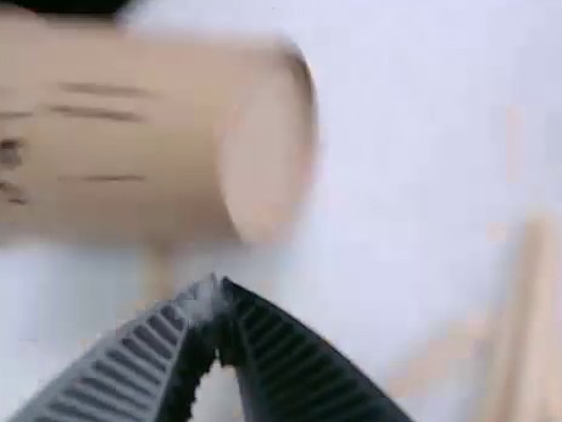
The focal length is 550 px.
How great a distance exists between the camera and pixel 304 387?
0.329 feet

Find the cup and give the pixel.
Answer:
[95,140]

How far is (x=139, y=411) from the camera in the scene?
9.2cm

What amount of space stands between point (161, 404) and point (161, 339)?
0.048 feet

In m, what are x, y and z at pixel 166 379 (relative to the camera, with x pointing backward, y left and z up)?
(-0.098, 0.020, -0.030)

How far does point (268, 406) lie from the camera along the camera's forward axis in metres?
0.10

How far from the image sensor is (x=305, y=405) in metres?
0.10

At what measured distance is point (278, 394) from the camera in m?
0.10

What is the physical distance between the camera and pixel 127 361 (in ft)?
0.33

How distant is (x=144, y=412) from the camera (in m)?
0.09

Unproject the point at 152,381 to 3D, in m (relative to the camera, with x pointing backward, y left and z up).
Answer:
(-0.097, 0.022, -0.030)

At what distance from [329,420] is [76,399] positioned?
0.04 metres

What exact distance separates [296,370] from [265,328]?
1.3 centimetres

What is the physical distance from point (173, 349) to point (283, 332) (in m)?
0.02

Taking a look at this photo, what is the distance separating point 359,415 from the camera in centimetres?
9.4
